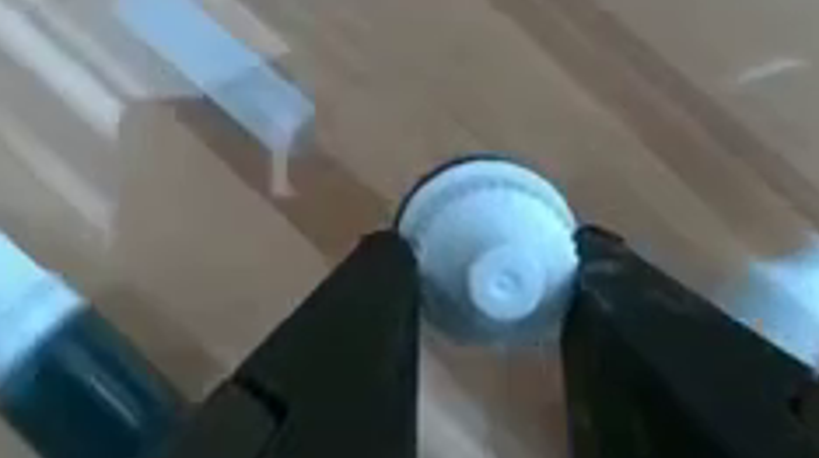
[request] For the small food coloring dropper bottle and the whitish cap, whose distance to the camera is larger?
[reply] the whitish cap
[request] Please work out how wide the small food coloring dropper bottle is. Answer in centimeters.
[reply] roughly 1.4 centimetres
